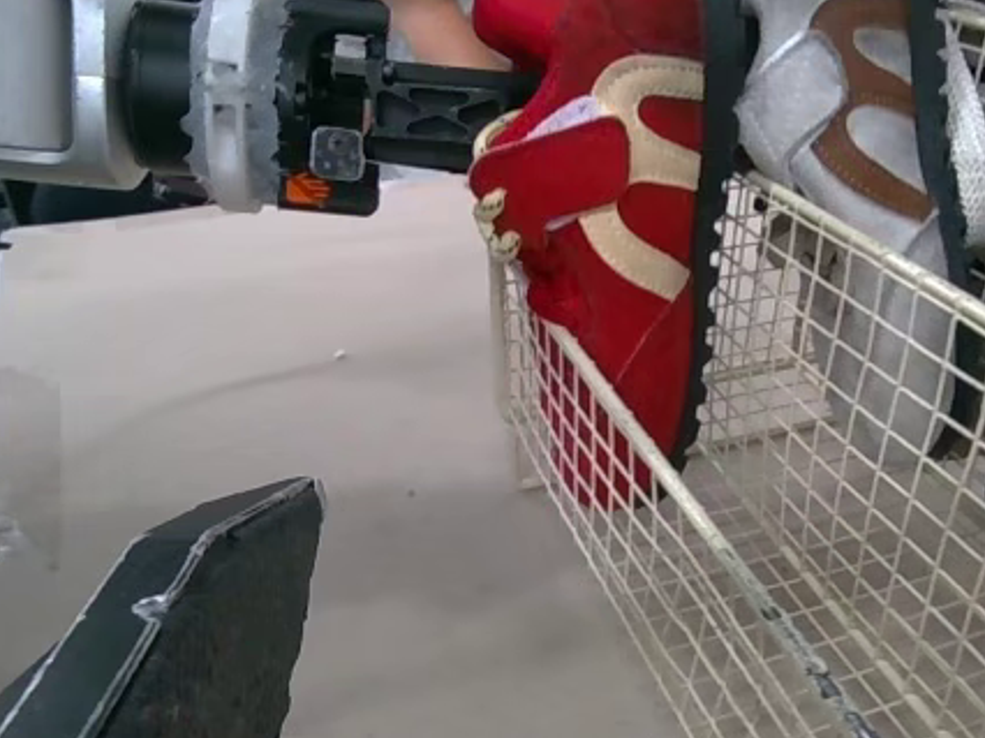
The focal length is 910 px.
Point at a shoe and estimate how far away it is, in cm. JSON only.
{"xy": [602, 181], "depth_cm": 23.4}
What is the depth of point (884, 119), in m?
0.243
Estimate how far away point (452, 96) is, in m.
0.261
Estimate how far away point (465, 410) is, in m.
0.402
